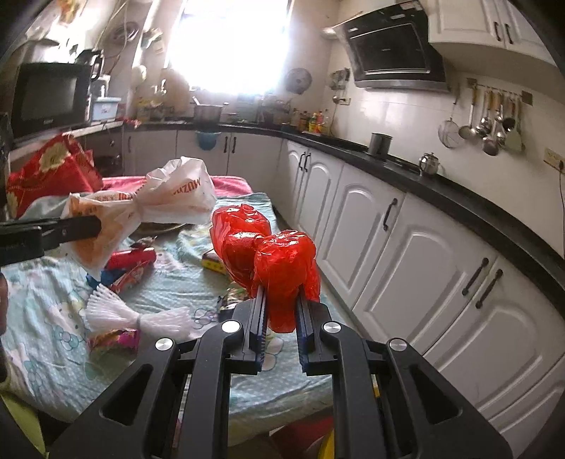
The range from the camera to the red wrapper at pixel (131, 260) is 28.0 cm.
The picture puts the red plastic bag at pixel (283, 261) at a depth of 10.4 cm.
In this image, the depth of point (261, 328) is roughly 7.7 cm.
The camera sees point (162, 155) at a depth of 136.4 cm.
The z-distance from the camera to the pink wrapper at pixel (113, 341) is 16.2 cm.
